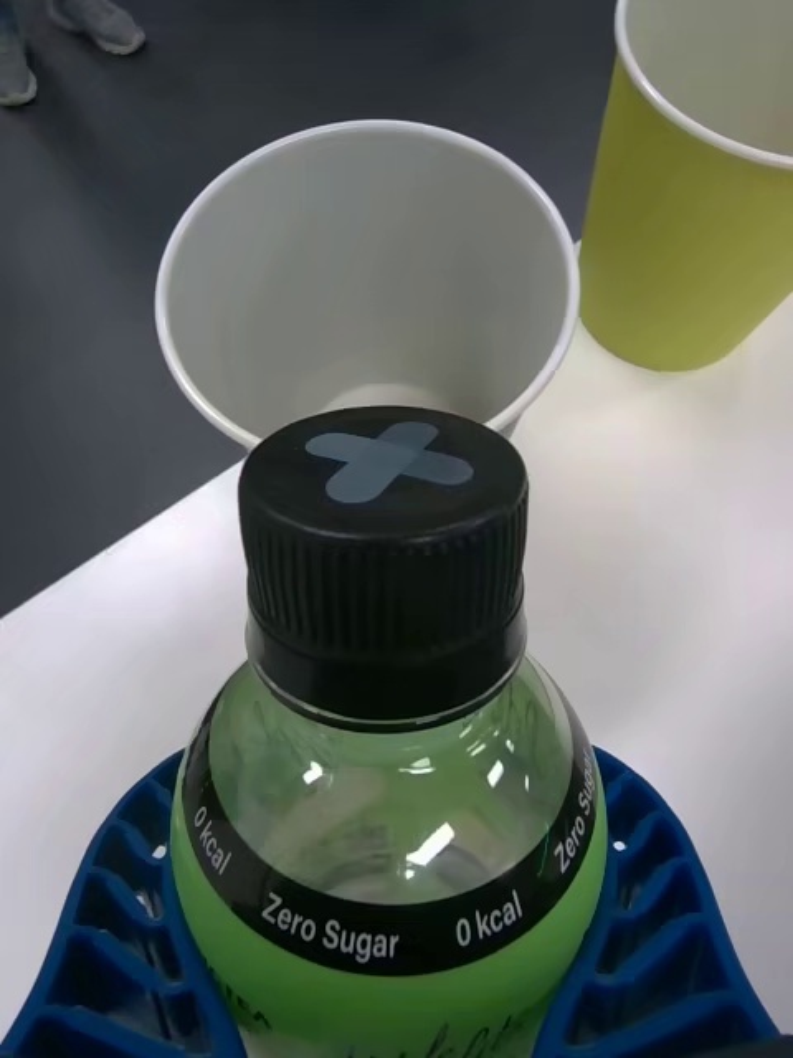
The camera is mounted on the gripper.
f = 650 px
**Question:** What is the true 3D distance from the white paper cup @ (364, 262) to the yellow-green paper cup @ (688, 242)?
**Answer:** 20.7 centimeters.

